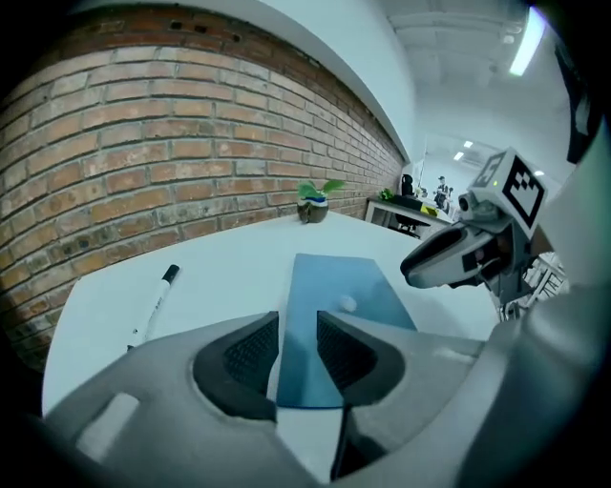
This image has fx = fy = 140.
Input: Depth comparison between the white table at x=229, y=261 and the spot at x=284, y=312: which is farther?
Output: the white table at x=229, y=261
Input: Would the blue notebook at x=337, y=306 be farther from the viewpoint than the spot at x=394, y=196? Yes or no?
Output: no
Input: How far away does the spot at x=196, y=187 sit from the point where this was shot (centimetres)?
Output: 34.2 cm
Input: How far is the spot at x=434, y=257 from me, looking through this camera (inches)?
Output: 4.9 in
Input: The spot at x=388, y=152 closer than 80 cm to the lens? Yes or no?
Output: no
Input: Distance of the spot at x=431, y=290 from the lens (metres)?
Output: 0.191 m
